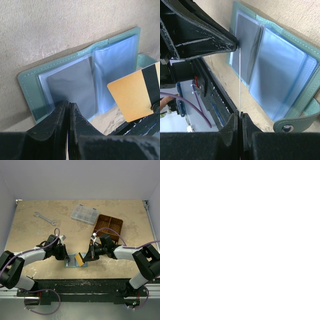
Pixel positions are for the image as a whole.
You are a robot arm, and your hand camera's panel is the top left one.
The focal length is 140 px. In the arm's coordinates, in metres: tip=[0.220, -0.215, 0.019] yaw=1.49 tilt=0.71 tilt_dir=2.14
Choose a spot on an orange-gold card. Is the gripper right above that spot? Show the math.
Orange-gold card: at (132, 96)
Where the gripper would land: (62, 98)
Gap right in the image ≈ 0.066 m
Gap up in the image ≈ 0.001 m
Image right, in the arm's axes = (cos(yaw), sin(yaw)) = (cos(1.49), sin(1.49)) = (0.081, 0.997)
Image up, in the arm's axes = (-sin(yaw), cos(yaw)) = (-0.997, 0.081)
Move = gap right × image right + gap up × image up = 0.066 × (0.081, 0.997) + 0.001 × (-0.997, 0.081) = (0.004, 0.066) m
Target = tip + move = (0.220, -0.215) + (0.004, 0.066) = (0.224, -0.149) m
Distance to move = √(0.004² + 0.066²) = 0.066 m
Lined up (within 0.02 m)? 0.066 ≥ 0.02, so no
